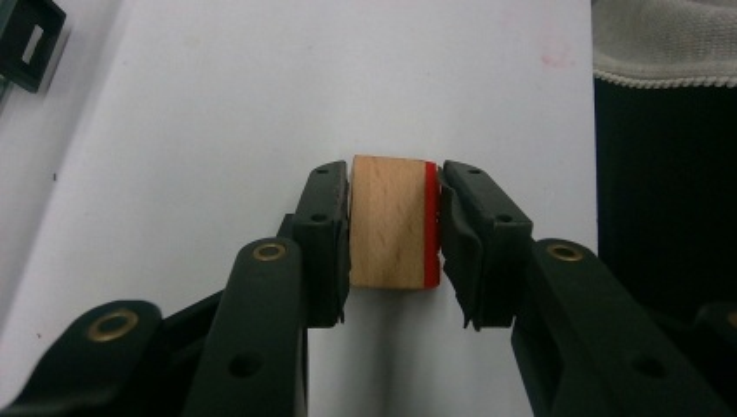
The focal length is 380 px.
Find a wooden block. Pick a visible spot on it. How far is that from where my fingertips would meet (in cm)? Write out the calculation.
Where the fingertips would meet: at (402, 215), depth ≈ 11.2 cm
Wooden block: at (395, 190), depth ≈ 9.6 cm
Ahead = object depth - fingertip depth = 9.6 - 11.2 = -1.6 cm
Right of the fingertips ≈ -0.3 cm
Down from the fingertips ≈ -0.7 cm
Total distance = sqrt(ahead^2 + right^2 + down^2) = sqrt((-1.6)^2 + (-0.3)^2 + (-0.7)^2) = 1.8 cm
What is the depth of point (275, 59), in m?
0.127
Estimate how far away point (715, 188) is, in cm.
13.9
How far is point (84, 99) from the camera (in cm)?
11.6
